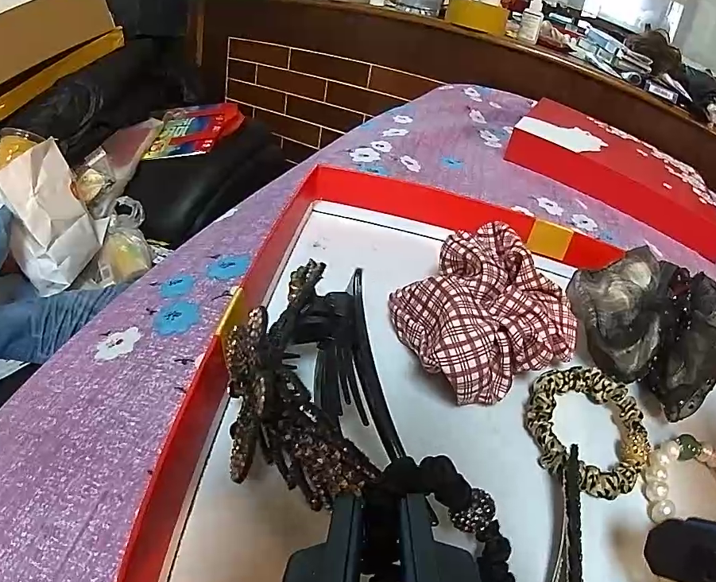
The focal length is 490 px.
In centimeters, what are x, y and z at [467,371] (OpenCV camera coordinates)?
(3.7, 2.7, 16.1)

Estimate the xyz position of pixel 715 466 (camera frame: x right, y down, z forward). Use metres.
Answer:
(0.169, 0.074, 0.174)

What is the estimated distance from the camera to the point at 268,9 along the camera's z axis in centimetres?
92.6

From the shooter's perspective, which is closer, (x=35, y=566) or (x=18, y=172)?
(x=35, y=566)

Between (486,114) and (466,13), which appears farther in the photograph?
(466,13)

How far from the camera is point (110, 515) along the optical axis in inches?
5.04

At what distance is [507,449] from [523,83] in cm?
77.1

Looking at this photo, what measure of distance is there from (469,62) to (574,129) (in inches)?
14.77

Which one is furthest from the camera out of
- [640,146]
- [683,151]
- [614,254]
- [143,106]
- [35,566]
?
[143,106]

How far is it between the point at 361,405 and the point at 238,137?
884 millimetres

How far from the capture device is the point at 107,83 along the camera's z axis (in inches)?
31.13

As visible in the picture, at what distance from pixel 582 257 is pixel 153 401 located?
0.242 meters

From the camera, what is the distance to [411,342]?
193 millimetres

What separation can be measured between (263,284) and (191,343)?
3.9 cm

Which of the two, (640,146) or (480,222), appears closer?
(480,222)

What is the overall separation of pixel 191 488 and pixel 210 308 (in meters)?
0.091

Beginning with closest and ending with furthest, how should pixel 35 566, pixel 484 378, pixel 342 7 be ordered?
1. pixel 35 566
2. pixel 484 378
3. pixel 342 7

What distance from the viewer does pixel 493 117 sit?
21.41 inches

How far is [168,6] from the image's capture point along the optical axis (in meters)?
0.977

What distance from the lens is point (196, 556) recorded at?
12.4 centimetres

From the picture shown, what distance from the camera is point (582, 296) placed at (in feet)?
0.680

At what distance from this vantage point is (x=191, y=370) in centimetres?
17.9

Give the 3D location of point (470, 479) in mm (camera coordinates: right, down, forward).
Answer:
(39, 65, 157)
